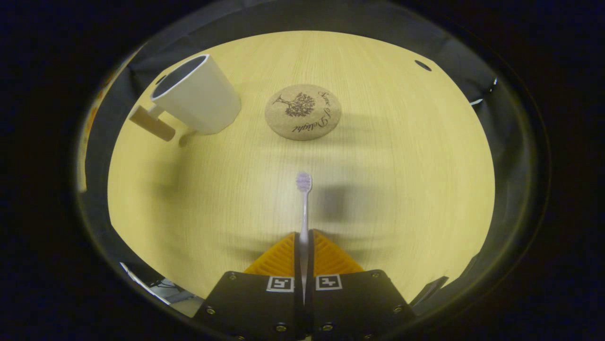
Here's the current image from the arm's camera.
What's the camera's distance to the spot at pixel column 206, row 87?
9.9 centimeters

How far is the spot at pixel column 206, row 87 away from the spot at pixel column 213, row 157?
9.8 centimeters

Determine the distance from the spot at pixel column 246, row 258 to the spot at pixel column 220, row 220.
5.9 centimeters

dist the spot at pixel column 250, row 105 to the spot at pixel column 264, row 166?
10.1 centimeters

How far from the camera would you say the spot at pixel column 220, row 220 is?
15.1 centimeters

Work out how far the spot at pixel column 279, row 196 is from the camera's viewpoint.
15.3 centimeters

Is the spot at pixel column 250, row 105 or is the spot at pixel column 246, row 258 the farther one from the camera?
the spot at pixel column 250, row 105

